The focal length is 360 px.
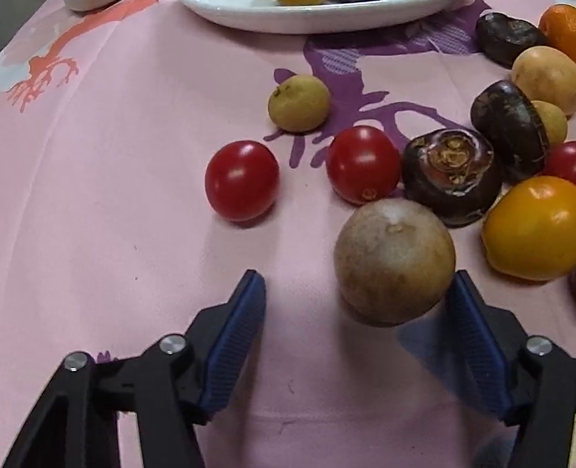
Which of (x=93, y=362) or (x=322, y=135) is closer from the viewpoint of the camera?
(x=93, y=362)

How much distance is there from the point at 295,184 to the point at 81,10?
373mm

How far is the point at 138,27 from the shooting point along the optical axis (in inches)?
9.68

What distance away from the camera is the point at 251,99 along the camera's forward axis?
17.8cm

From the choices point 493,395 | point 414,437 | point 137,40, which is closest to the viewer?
point 493,395

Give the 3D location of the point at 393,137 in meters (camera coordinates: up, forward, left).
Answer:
(0.044, 0.154, -0.048)

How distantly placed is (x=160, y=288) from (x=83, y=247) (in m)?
0.050

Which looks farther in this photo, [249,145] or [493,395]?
[249,145]

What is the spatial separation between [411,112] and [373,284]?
99mm

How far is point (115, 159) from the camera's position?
0.568ft

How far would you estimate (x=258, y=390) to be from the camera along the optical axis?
4.43 inches

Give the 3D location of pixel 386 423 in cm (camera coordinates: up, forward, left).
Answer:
(-6.3, 10.1, -2.9)

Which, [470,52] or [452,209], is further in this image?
[470,52]

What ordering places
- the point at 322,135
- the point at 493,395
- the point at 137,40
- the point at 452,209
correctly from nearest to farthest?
the point at 493,395 < the point at 452,209 < the point at 322,135 < the point at 137,40

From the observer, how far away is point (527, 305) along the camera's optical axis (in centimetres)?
10.8

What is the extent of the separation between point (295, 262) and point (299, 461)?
0.073 meters

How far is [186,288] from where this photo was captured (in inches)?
5.32

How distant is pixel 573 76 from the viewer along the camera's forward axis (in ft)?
0.413

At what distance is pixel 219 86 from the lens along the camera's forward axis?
18.7 centimetres

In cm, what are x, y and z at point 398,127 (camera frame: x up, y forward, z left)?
(5.0, 15.5, -5.1)

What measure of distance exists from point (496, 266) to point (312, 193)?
0.258 ft

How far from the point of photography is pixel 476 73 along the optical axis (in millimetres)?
167

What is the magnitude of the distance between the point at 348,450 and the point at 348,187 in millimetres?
94
